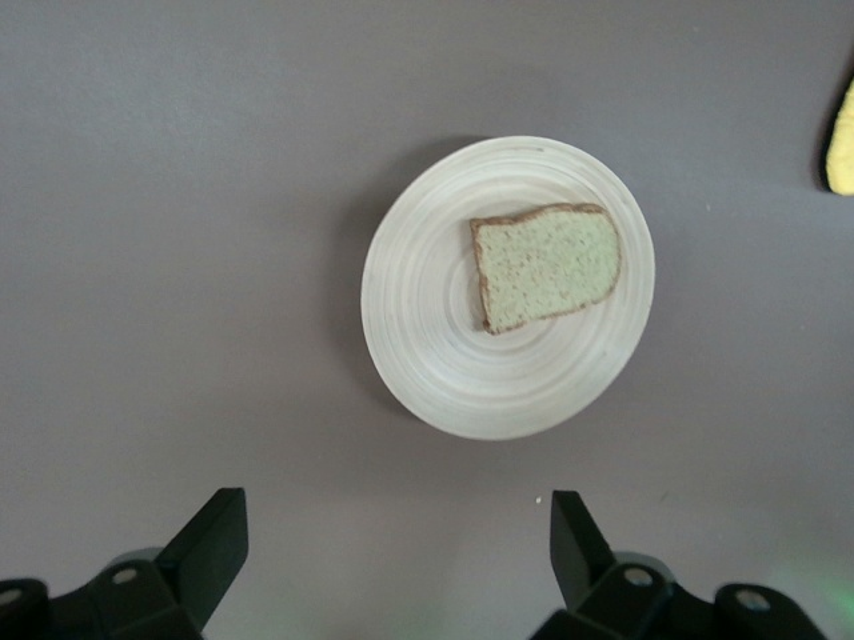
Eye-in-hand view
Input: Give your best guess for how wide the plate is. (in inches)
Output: 11.8 in.
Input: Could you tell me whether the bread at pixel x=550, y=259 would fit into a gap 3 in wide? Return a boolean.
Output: False
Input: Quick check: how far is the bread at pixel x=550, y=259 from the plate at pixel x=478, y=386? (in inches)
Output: 5.9 in.
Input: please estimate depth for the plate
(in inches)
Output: 21.5 in.
